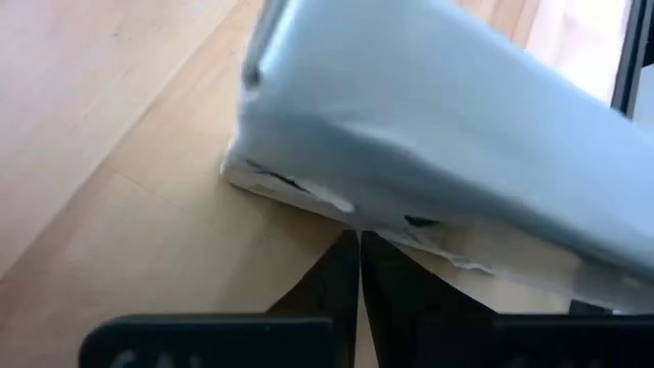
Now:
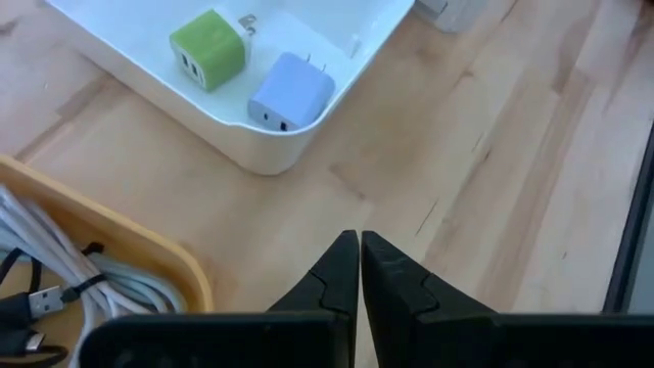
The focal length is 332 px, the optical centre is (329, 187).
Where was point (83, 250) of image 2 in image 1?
out of view
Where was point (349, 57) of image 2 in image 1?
out of view
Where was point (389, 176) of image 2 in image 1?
out of view
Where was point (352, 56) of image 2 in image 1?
out of view
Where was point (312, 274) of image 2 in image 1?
on the gripper
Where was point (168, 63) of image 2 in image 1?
out of view
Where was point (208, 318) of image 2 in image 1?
on the gripper
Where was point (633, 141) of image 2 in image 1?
out of view
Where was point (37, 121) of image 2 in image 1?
out of view
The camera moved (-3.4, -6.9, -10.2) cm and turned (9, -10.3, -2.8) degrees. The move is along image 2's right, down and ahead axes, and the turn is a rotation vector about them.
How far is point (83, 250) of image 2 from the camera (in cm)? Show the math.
Same point in image 1: out of view, so can't triangulate
Depth by eye: about 17.3 cm
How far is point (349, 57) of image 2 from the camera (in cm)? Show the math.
Same point in image 1: out of view, so can't triangulate
Depth by eye: about 25.8 cm
